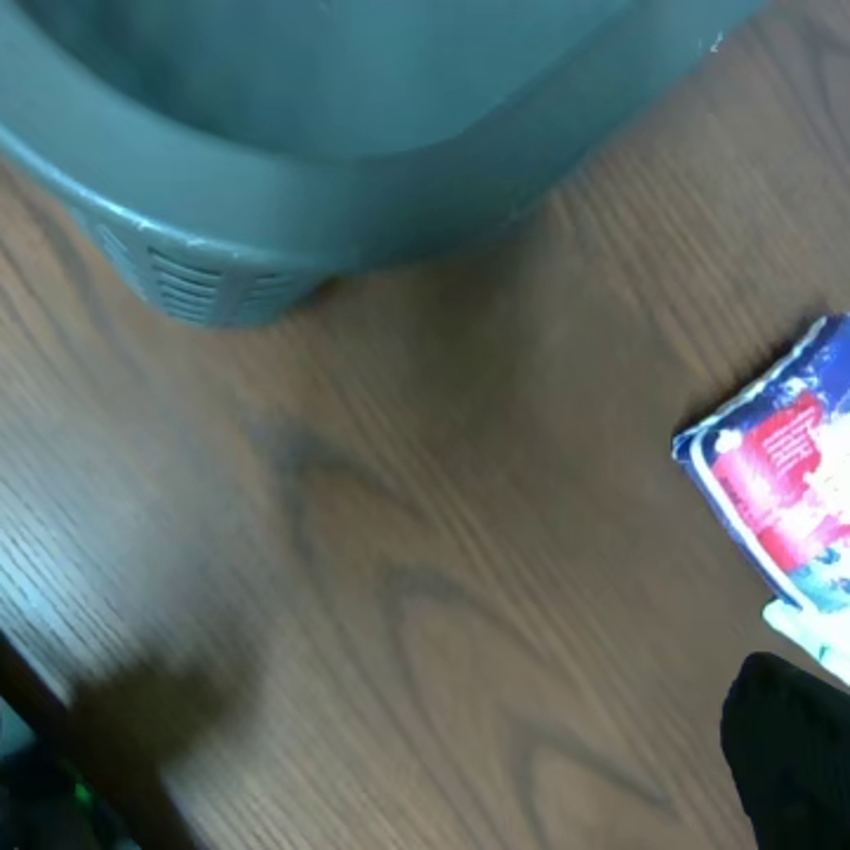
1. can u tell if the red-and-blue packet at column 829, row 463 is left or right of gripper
Right.
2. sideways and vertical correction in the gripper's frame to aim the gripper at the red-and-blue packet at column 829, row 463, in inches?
Right by 10.0 in and down by 4.9 in.
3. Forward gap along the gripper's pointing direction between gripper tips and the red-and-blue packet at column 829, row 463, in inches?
11.3 in.
